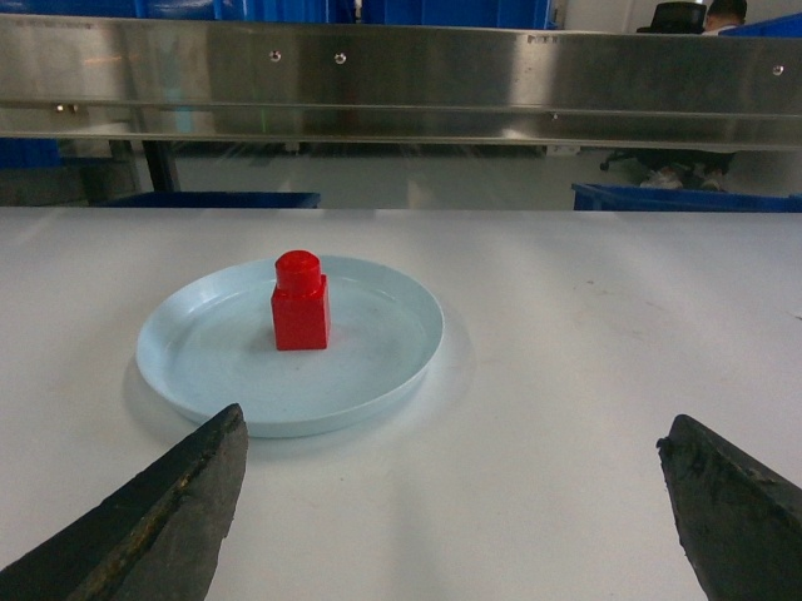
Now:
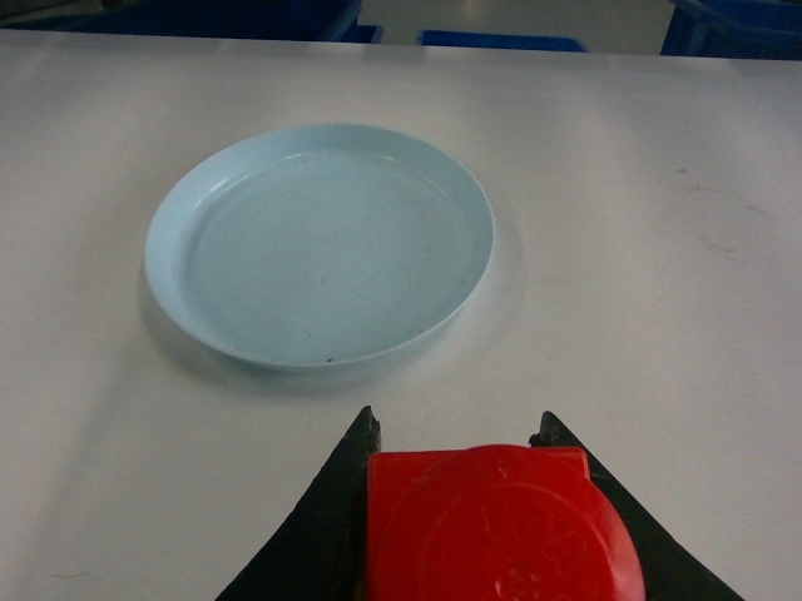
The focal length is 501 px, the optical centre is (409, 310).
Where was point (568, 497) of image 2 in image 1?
on the gripper
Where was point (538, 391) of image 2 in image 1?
[488, 443]
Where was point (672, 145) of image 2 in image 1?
[580, 266]
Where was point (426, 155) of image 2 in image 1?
[380, 275]
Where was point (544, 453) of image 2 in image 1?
on the gripper
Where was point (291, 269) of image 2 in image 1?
[266, 362]
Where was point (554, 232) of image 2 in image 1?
[491, 327]
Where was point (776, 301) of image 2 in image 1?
[679, 366]
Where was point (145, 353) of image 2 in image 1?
[128, 434]
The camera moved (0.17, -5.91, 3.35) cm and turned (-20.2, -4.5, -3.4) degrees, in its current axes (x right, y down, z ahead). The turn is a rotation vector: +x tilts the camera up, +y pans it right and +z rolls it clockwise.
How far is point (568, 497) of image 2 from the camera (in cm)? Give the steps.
Same point in image 1: it moves with the camera, so can't triangulate
Depth by eye: about 6.0 cm
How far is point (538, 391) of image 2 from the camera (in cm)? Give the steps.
Same point in image 1: (488, 443)
Lens distortion: small
With the camera's turn undone = (488, 443) rotated by (20.2, 4.5, 3.4) degrees = (523, 269)
Parallax in y = 269 - 391 = -122 px
Pixels from centre = 269 - 310 = -41 px
Depth = (focal length * move down - pixels from centre * move ahead) / parallax = (501 * (-5.91) - (-41) * 3.35) / (-122) = (-2960.91 - (-137.35)) / (-122) = -2823.56 / (-122) = 23.1 cm
